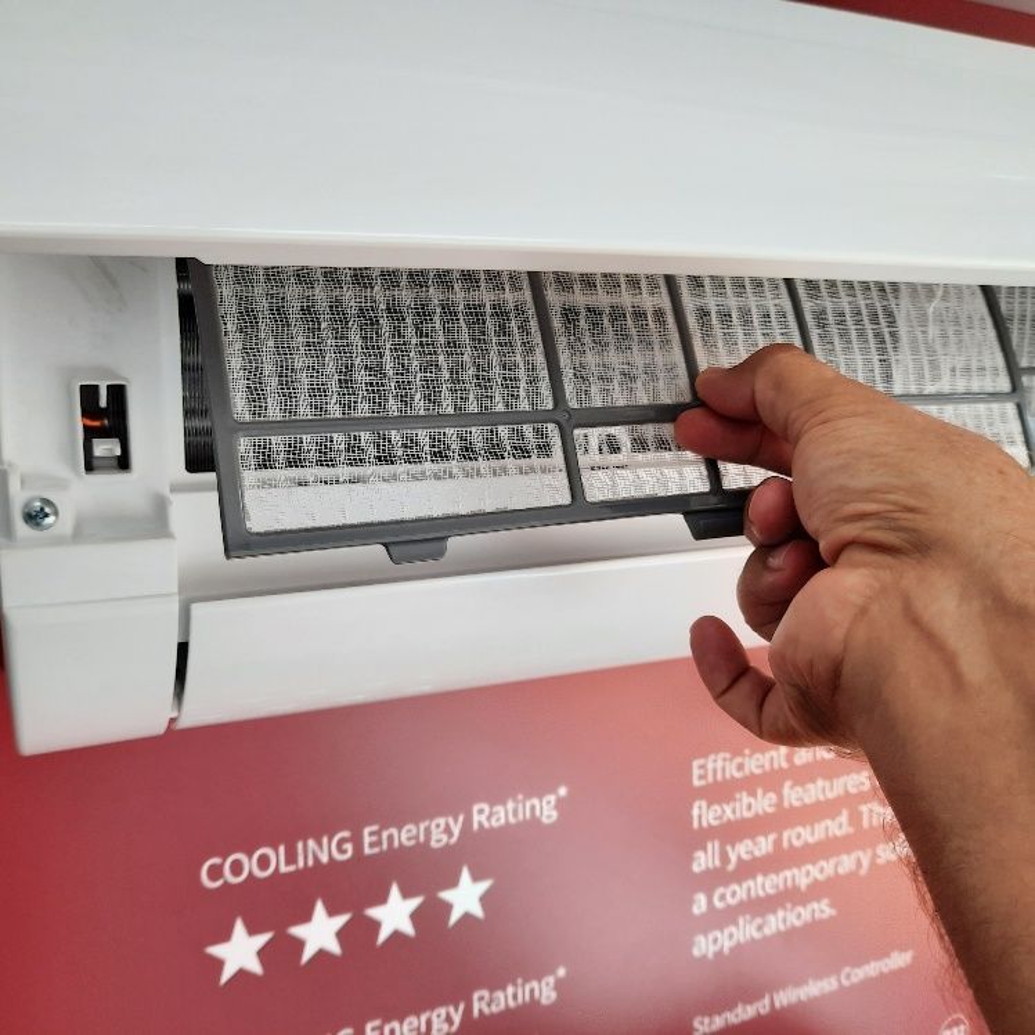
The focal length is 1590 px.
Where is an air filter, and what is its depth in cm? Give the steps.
Position in the image: (534, 393)
Endpoints: (195, 421), (1032, 372)
Size in the image = √((1032 - 195)² + (421 - 372)²) = 838 px
True size ≈ 31.0 cm
Depth = focal length × true size / size in the image = 1590 × 31.0 / 838 = 58.8 cm
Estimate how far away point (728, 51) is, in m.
0.55
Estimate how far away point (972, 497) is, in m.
0.56
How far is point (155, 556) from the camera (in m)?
0.55
